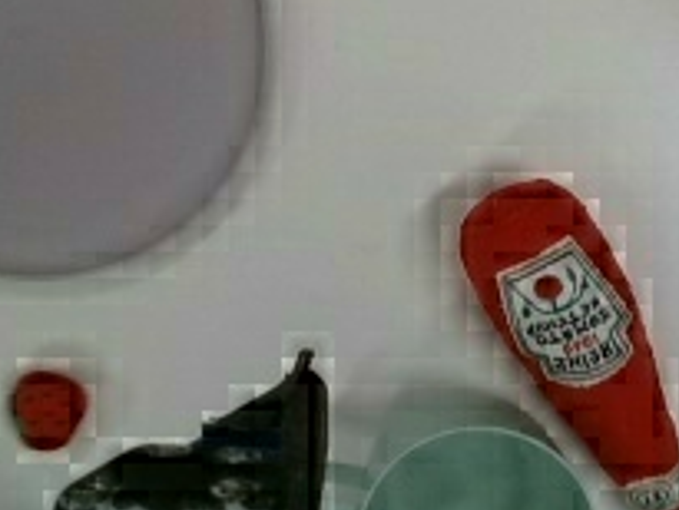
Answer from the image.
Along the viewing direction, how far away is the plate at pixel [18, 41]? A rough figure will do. Maybe 51 cm.
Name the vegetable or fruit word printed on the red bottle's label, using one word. Tomato
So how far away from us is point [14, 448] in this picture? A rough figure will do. Point [14, 448] sits about 54 cm away.
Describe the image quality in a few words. Dim, blurry and blocky with compression
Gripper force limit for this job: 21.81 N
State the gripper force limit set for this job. 21.81 N
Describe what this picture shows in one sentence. A red ketchup bottle, a green rounded object, a black pouch-like item, a small red object and part of a large grey round object are on a pale surface.
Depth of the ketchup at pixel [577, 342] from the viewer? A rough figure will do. Close to 49 cm.
